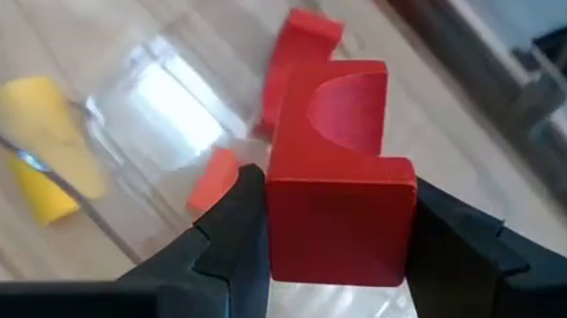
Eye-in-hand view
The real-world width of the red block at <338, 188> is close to 1 inch.
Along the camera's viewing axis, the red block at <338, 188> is 3 inches out.
